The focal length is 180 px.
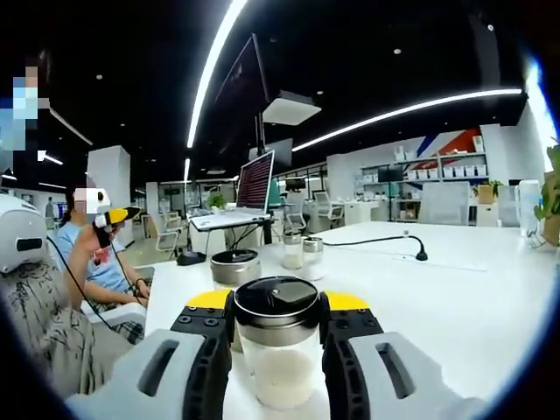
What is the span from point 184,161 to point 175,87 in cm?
336.0

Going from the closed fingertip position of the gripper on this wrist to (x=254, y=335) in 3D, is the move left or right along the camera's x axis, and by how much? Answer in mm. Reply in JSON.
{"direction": "left", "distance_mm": 24}

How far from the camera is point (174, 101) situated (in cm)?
252.4

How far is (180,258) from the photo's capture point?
0.501 meters

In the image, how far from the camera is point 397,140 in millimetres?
4370

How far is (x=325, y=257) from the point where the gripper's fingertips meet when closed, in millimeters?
414

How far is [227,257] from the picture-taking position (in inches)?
7.37

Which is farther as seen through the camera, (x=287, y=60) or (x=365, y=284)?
(x=287, y=60)

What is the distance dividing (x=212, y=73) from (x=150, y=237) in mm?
4475

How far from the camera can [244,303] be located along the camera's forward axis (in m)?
0.092

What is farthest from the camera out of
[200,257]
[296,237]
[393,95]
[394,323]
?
[393,95]

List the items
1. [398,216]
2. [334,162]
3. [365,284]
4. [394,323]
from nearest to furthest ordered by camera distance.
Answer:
1. [394,323]
2. [365,284]
3. [398,216]
4. [334,162]

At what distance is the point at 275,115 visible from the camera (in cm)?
321.3

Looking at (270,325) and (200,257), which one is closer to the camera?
(270,325)

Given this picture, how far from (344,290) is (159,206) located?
591.3 centimetres

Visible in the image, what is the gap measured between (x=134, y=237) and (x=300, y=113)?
512.2cm

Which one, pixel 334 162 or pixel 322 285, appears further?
pixel 334 162

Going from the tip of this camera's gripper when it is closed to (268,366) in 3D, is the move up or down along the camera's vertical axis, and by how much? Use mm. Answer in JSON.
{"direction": "down", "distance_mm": 37}

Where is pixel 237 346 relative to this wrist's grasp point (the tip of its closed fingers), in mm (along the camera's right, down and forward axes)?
(-60, 108, 42)

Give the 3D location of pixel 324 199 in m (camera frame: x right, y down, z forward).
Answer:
(0.983, -0.202, 3.861)

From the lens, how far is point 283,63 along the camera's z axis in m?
2.120

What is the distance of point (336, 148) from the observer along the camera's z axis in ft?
17.517

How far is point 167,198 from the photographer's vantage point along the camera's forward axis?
500.1cm

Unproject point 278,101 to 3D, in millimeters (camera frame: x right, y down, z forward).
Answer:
(6, -1797, 2703)

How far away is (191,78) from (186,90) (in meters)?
0.319

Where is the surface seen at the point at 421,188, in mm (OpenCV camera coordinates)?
(3855, -537, 3841)

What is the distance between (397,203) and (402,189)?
438 millimetres
